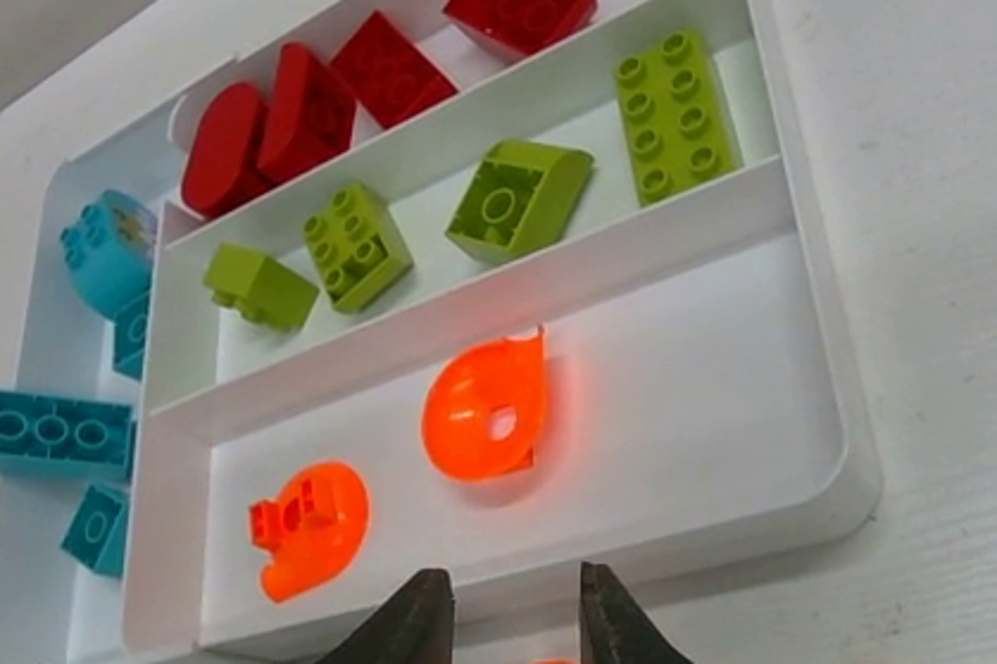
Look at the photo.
The gap from the gripper tips to the lime green brick at (681, 143) is around 19.4 centimeters.
